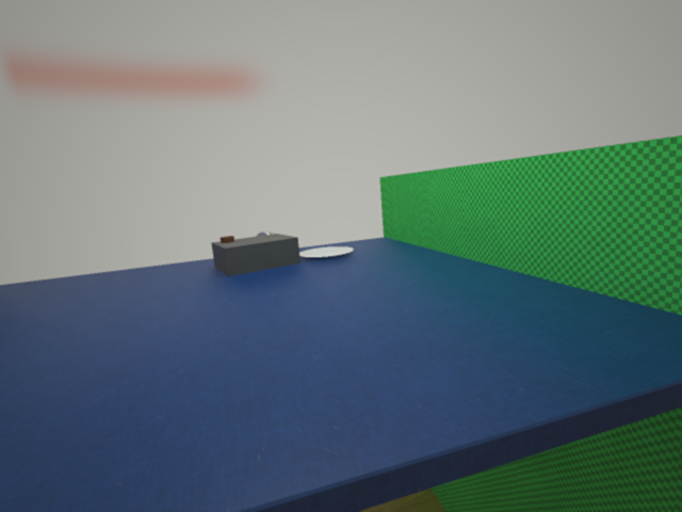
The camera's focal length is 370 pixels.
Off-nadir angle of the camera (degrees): 80
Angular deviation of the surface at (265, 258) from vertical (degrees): 0
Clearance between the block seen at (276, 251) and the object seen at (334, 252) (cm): 1.9
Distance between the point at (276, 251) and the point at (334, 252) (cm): 23.0
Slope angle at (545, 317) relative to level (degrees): 0
